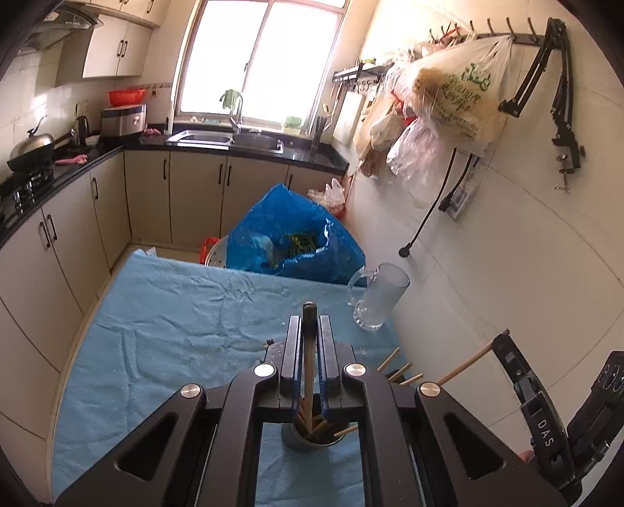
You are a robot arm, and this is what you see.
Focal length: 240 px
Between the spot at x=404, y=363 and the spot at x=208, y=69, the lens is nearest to the spot at x=404, y=363.
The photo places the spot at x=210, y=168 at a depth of 126 cm.
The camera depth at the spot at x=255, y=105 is 158 cm.
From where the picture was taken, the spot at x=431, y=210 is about 62 cm away.
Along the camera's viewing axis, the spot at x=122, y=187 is 116 cm out.
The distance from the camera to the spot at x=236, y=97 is 130 cm.
